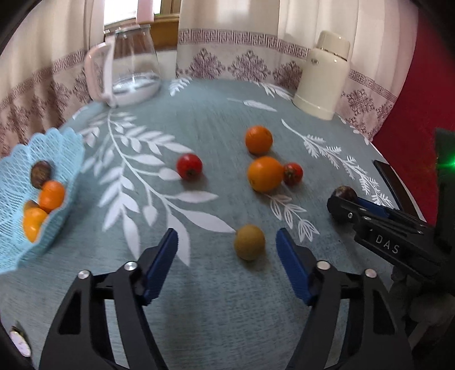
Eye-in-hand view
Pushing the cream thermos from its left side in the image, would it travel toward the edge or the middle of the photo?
the edge
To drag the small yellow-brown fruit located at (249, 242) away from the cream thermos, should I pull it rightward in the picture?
no
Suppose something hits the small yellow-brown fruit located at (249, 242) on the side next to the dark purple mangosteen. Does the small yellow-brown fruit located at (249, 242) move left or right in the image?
left
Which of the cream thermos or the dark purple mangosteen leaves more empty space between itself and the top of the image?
the dark purple mangosteen
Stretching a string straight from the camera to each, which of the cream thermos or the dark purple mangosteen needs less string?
the dark purple mangosteen
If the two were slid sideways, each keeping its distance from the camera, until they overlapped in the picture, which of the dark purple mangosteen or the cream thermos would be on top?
the dark purple mangosteen
